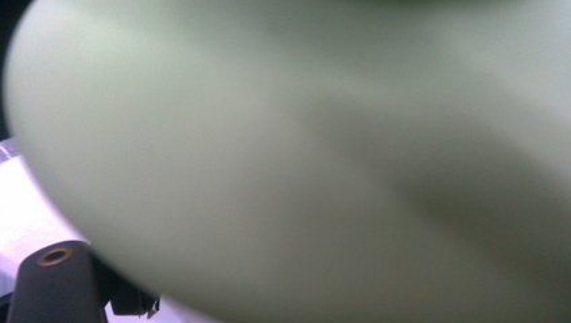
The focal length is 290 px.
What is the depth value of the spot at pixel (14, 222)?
29.8 cm
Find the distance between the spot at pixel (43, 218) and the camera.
30.3 cm
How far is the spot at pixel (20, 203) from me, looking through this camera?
31.3 cm
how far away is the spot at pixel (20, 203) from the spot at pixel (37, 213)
2.5 cm
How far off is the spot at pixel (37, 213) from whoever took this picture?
30.7 cm
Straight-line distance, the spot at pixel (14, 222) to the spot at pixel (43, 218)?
2.6 cm
